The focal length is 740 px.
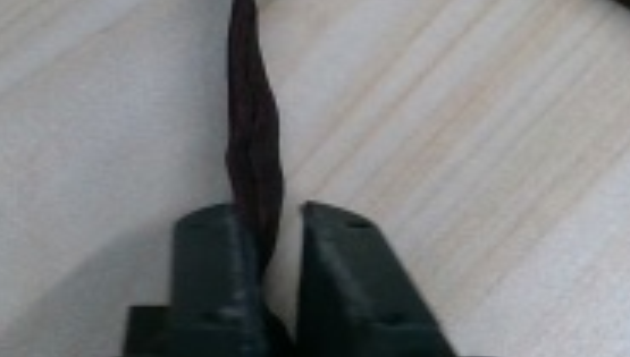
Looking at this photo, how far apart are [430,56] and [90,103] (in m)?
0.06

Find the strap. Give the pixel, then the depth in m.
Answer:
[257,137], 0.117 m

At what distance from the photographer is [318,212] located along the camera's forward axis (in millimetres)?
95

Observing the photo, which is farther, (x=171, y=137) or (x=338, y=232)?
(x=171, y=137)

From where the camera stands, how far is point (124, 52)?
4.69 inches

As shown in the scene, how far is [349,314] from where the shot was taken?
0.253 feet

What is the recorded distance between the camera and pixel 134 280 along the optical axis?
11.1cm

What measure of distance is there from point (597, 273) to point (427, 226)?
2.7cm

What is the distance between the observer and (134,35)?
0.12 metres

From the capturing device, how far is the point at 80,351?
107mm

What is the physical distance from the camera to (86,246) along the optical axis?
0.364 ft

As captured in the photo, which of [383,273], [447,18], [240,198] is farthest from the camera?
[447,18]

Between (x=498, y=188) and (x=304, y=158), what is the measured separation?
3.1cm

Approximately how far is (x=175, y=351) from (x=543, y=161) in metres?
0.07

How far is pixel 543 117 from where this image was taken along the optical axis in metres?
0.13

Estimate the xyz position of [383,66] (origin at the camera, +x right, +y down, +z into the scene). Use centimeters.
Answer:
(1.1, -1.8, 12.5)

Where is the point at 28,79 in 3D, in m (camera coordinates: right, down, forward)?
(-0.046, -0.016, 0.116)

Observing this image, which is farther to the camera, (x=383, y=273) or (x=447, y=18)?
(x=447, y=18)
